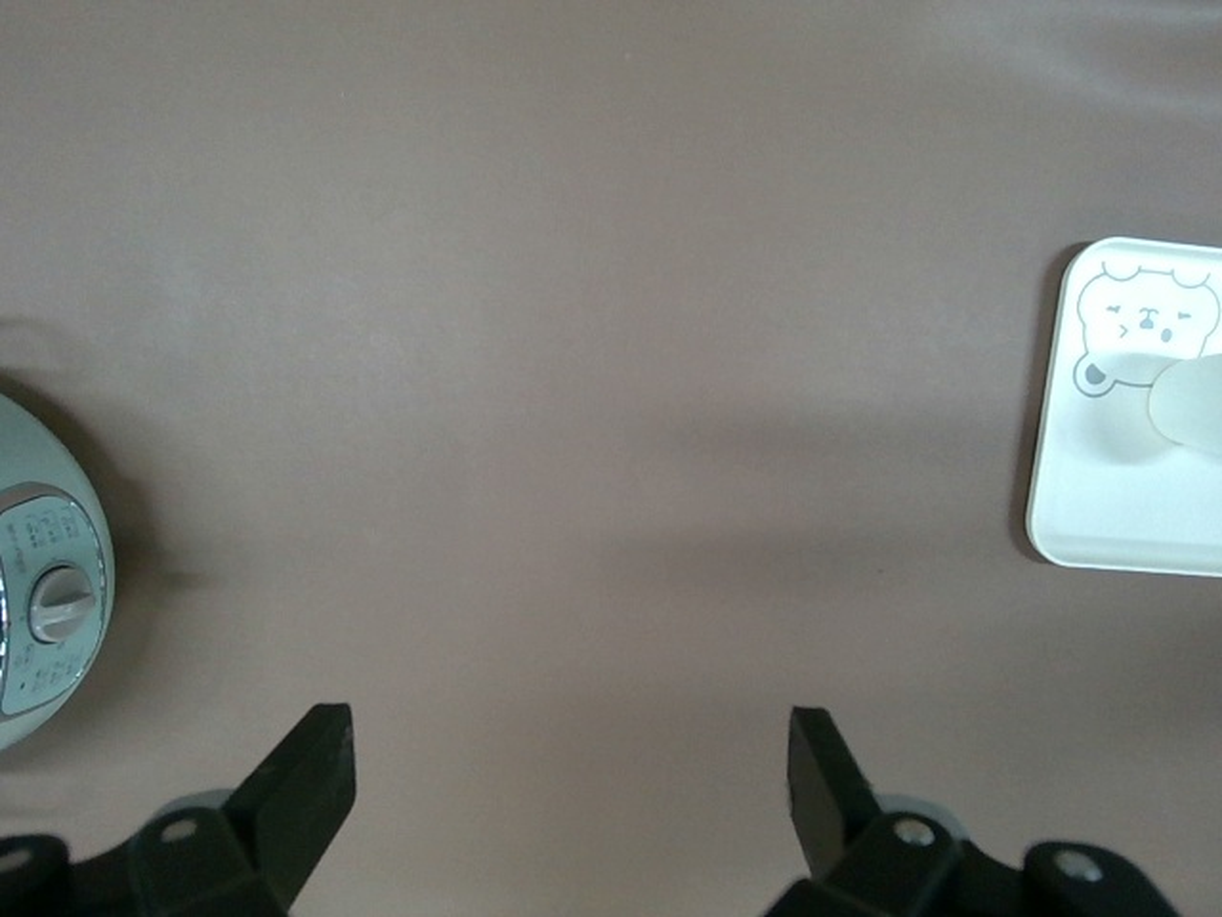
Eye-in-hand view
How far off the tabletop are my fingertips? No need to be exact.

13 inches.

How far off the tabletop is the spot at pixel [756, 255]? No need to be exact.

0 inches.

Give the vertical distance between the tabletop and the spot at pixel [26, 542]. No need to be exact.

4 inches.

